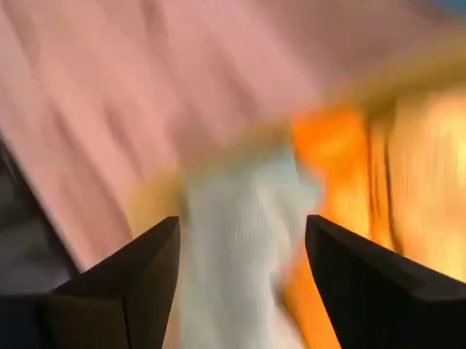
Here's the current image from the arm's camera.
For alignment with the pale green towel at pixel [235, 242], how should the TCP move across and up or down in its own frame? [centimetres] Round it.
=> right by 1 cm, down by 10 cm
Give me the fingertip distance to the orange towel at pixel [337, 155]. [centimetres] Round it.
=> 16 cm
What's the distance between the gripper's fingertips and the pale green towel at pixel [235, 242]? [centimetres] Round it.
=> 18 cm
